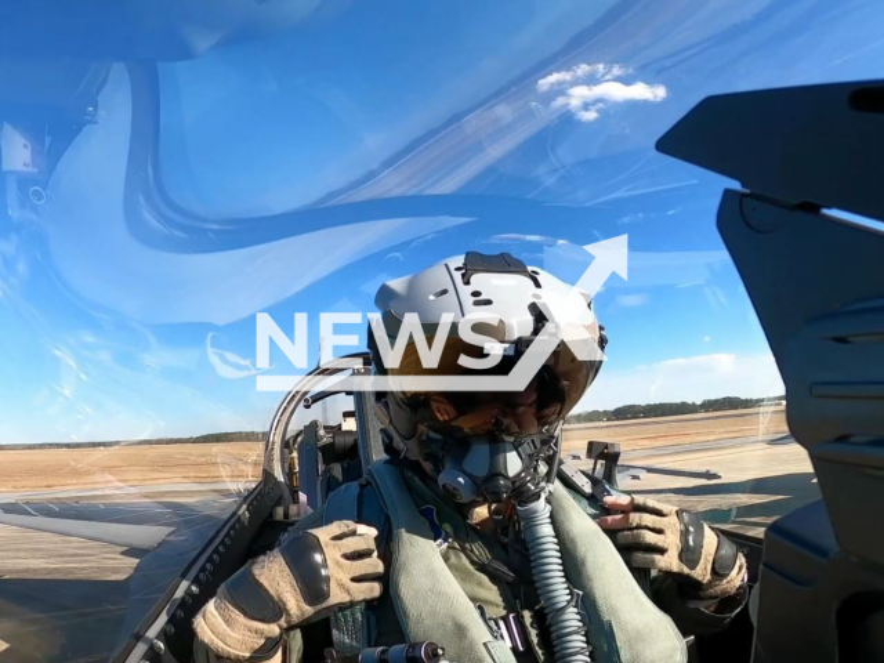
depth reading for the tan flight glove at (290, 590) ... 31.7 inches.
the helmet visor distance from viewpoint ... 37.2 inches.
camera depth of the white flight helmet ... 36.3 inches.
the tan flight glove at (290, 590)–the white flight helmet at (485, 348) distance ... 13.9 inches.
